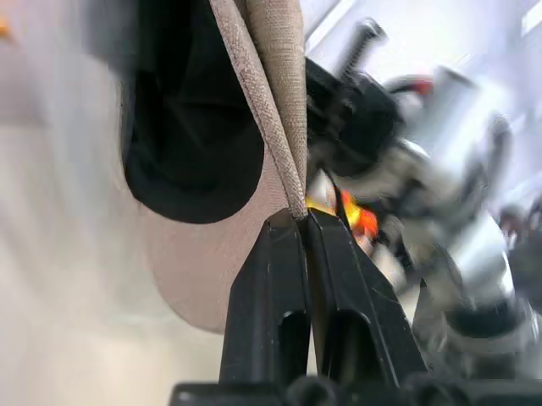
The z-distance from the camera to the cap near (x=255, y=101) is 8 cm.
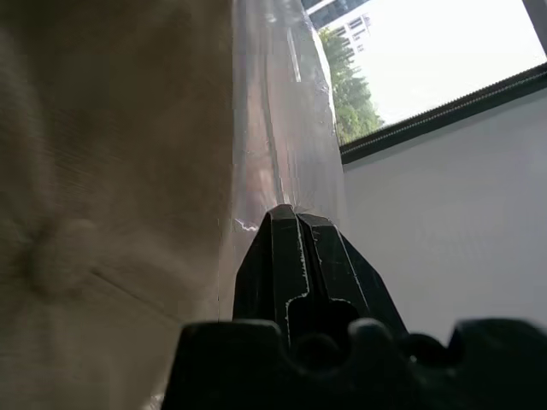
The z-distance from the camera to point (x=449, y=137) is 64 cm.
